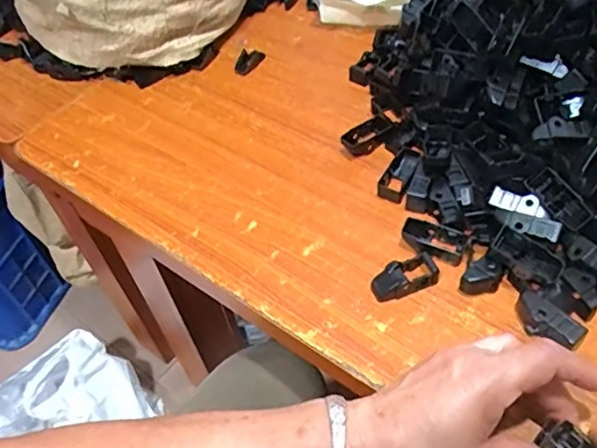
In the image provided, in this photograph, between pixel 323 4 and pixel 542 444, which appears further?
pixel 323 4

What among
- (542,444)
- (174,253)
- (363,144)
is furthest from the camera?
(363,144)

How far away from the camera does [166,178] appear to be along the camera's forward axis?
538 mm

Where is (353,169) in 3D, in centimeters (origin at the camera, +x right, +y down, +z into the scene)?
(5.1, -5.0, 53.2)

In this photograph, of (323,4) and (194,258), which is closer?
(194,258)

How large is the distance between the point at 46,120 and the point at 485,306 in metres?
0.472

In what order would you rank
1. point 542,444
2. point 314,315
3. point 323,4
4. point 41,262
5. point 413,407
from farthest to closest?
point 41,262 > point 323,4 > point 314,315 > point 542,444 > point 413,407

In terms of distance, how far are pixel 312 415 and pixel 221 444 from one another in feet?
0.174

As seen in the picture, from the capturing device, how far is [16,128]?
60.4 cm

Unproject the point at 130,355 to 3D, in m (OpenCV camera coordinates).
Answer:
(-0.320, 0.250, 1.100)

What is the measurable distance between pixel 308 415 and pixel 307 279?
14.1 cm

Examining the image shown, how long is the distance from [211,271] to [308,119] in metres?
0.199

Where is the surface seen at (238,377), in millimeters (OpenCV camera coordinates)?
(-55, 139, 525)

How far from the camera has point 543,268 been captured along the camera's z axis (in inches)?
16.58

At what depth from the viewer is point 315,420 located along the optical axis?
0.329m

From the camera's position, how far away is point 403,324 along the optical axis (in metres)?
0.424

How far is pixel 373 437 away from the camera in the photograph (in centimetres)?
31.8

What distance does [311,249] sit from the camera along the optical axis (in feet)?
1.561

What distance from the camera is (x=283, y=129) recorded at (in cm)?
57.4

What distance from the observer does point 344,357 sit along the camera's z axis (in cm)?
41.2

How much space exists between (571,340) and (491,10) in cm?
29.2

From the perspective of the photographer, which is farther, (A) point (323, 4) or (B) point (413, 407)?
(A) point (323, 4)

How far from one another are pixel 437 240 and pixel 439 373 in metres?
0.156
